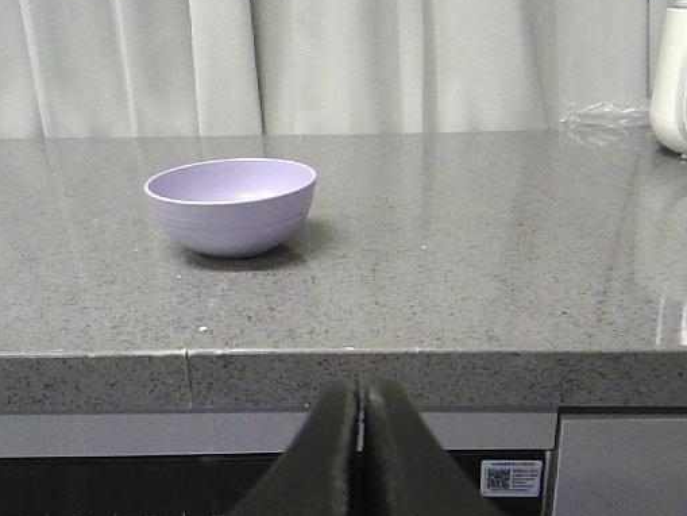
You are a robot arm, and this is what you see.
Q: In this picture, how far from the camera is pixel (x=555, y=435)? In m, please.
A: 0.425 meters, roughly.
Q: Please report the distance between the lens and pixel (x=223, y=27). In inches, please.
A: The camera is 37.1 inches from pixel (x=223, y=27).
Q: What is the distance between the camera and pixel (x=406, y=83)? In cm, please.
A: About 97.2 centimeters.
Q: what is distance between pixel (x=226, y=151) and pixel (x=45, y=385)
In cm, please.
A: Looks like 53.1 centimeters.
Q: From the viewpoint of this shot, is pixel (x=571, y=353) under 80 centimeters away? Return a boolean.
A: True
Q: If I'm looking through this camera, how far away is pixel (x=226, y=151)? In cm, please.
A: Approximately 89.6 centimeters.
